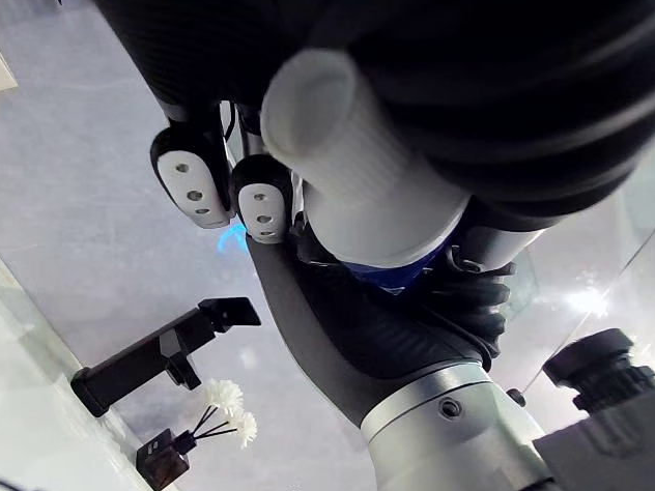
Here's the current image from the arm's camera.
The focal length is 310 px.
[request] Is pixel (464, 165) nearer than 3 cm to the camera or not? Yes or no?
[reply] No
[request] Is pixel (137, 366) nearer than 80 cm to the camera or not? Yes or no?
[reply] Yes
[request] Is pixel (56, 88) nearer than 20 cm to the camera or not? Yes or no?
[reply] No
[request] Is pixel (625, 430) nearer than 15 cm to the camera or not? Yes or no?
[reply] Yes
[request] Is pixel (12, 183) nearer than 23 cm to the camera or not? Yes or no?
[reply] No
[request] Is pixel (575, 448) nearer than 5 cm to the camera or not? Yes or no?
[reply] No
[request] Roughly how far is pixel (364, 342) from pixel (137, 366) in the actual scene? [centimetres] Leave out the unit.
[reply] 36
